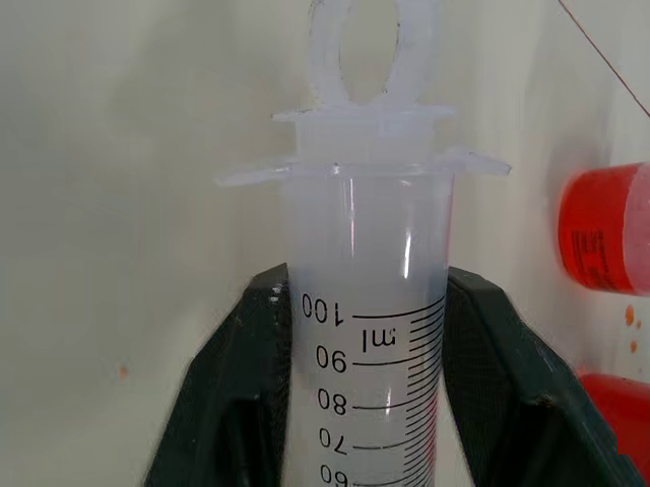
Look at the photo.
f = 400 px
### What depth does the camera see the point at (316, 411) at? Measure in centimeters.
Roughly 8.8 cm.

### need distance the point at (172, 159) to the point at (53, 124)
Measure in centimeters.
I get 2.4 cm.

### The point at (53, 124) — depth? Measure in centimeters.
The point at (53, 124) sits about 8.1 cm away.

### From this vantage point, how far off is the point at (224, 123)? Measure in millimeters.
The depth is 99 mm.

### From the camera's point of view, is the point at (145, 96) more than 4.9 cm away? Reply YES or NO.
YES

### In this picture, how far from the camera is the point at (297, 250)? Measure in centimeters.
Roughly 8.3 cm from the viewpoint.

